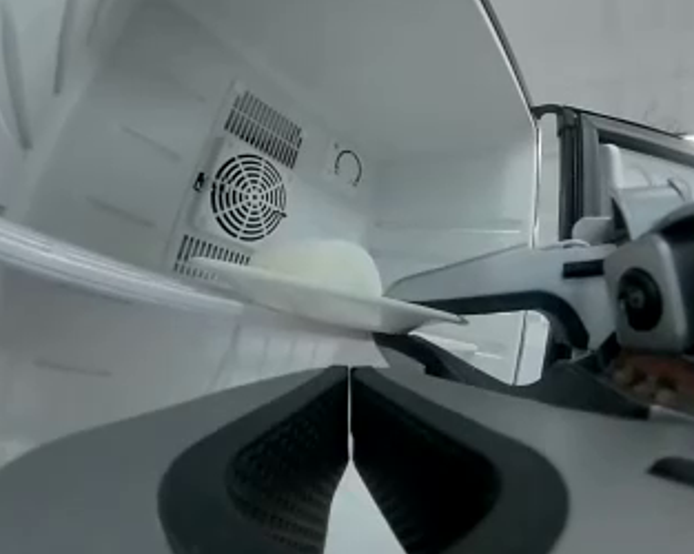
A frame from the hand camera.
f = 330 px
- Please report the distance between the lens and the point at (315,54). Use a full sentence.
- From the viewpoint of this photo, the point at (315,54) is 25.7 centimeters away.
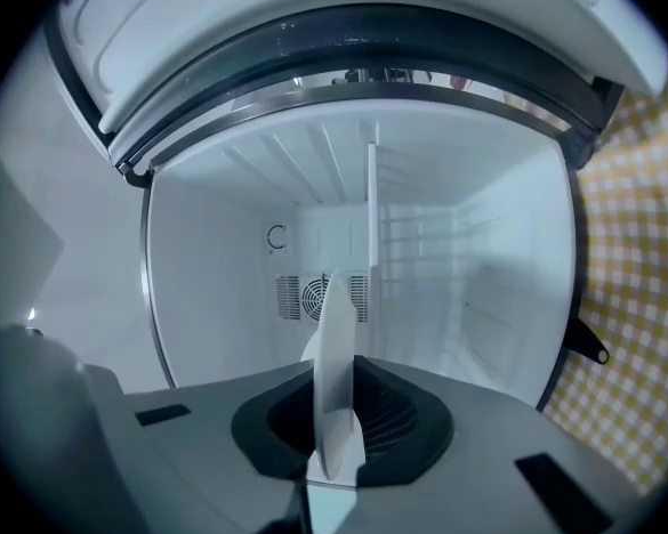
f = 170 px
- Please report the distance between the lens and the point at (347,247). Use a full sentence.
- From the viewpoint of this photo, the point at (347,247) is 30.5 centimeters away.
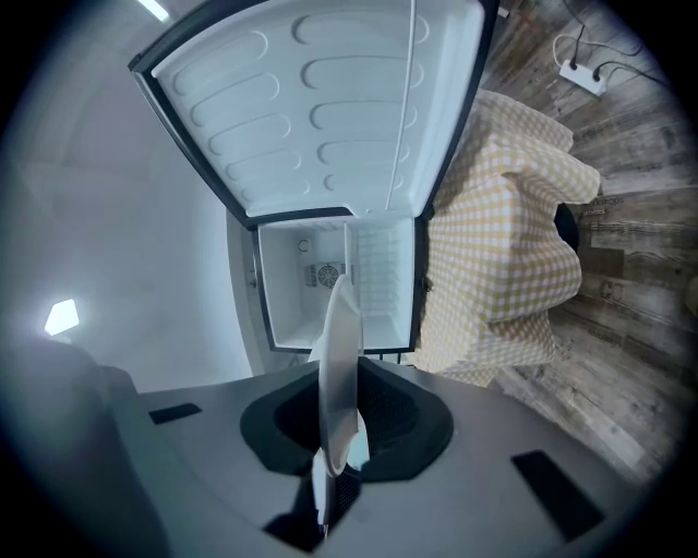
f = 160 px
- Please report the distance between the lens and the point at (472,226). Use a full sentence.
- From the viewpoint of this photo, the point at (472,226) is 22.7 centimeters away.
